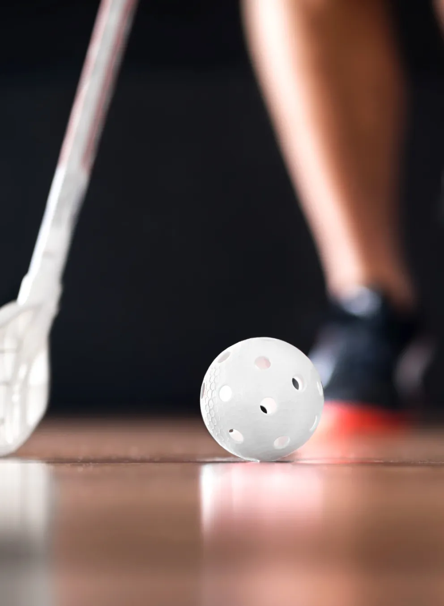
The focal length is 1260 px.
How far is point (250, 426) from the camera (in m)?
0.758
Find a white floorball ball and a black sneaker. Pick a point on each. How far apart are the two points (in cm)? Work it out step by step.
White floorball ball: pixel (261, 399), depth ≈ 75.5 cm
Black sneaker: pixel (362, 362), depth ≈ 106.8 cm
Gap across the image ≈ 9.6 cm
Depth gap = 106.8 - 75.5 = 31.3 cm
Straight-line distance = √(gap across the image² + depth gap²) = √(9.6² + 31.3²) = 32.7 cm
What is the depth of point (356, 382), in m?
1.046
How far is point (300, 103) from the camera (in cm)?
119.5
